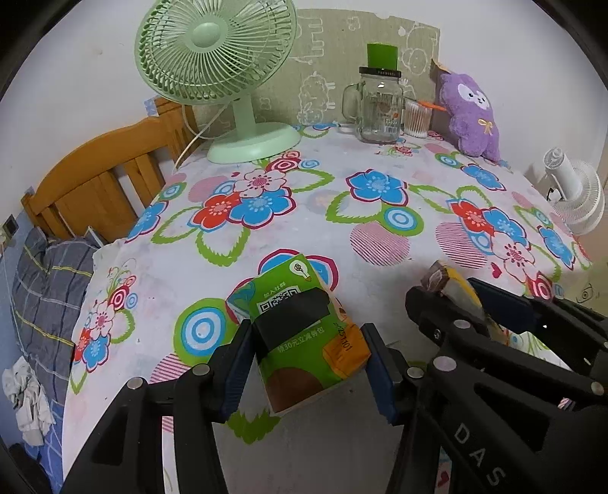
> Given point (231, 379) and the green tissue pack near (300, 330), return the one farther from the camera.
the green tissue pack near (300, 330)
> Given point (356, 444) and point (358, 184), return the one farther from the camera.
point (358, 184)
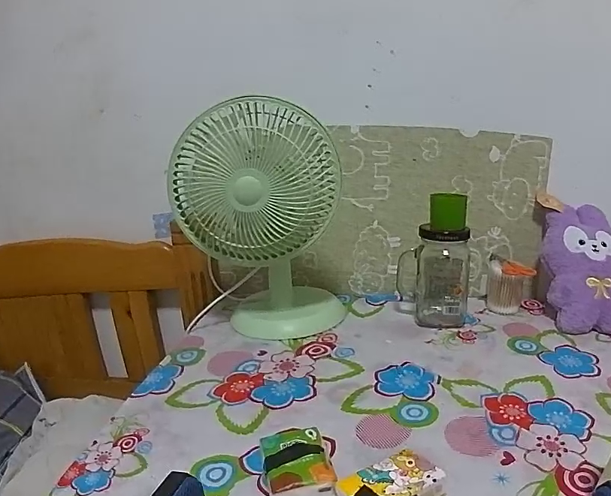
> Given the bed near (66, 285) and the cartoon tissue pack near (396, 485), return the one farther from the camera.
the bed
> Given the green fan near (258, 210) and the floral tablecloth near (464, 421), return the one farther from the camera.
the green fan
